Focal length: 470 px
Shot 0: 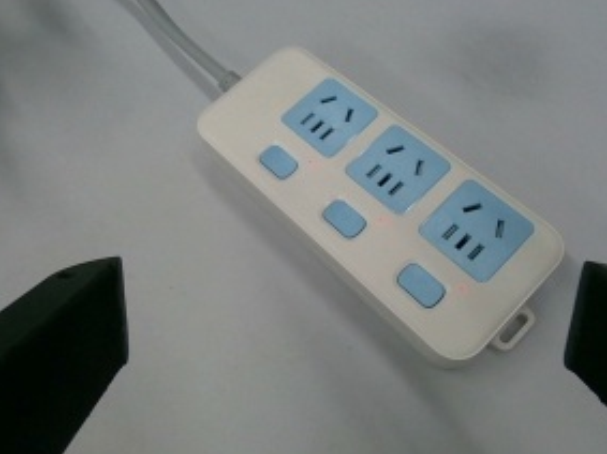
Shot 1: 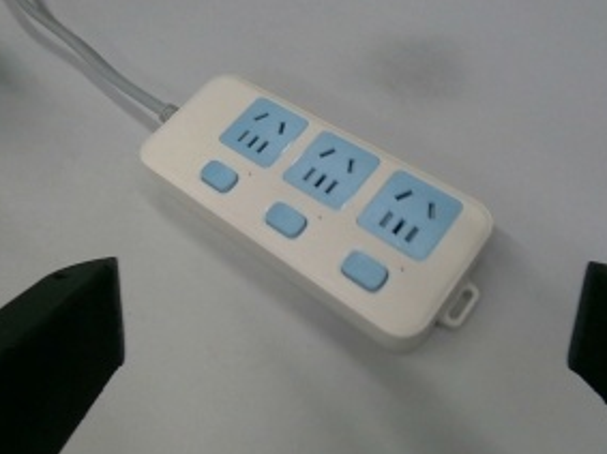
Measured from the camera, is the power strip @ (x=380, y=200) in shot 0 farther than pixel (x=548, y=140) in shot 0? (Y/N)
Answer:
N
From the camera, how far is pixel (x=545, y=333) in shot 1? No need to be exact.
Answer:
The estimated depth of pixel (x=545, y=333) in shot 1 from the camera is 8 inches.
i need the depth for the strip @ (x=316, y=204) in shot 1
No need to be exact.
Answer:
The distance from the camera to the strip @ (x=316, y=204) in shot 1 is 8 inches.
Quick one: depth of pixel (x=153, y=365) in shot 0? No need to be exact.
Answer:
The range from the camera to pixel (x=153, y=365) in shot 0 is 8 inches.
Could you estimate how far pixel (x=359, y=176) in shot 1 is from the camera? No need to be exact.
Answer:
The z-distance from the camera to pixel (x=359, y=176) in shot 1 is 8 inches.
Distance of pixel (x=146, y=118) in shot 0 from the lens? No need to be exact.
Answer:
Pixel (x=146, y=118) in shot 0 lies at roughly 11 inches from the camera.
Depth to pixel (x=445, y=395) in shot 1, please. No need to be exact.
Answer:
Seen from the camera, pixel (x=445, y=395) in shot 1 lies at a depth of 7 inches.
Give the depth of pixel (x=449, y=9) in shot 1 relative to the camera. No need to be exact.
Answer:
Pixel (x=449, y=9) in shot 1 lies at roughly 12 inches from the camera.
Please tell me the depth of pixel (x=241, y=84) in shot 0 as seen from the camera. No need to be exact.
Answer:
Pixel (x=241, y=84) in shot 0 appears at a camera distance of 9 inches.
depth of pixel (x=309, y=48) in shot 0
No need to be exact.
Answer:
Pixel (x=309, y=48) in shot 0 has a depth from the camera of 11 inches.
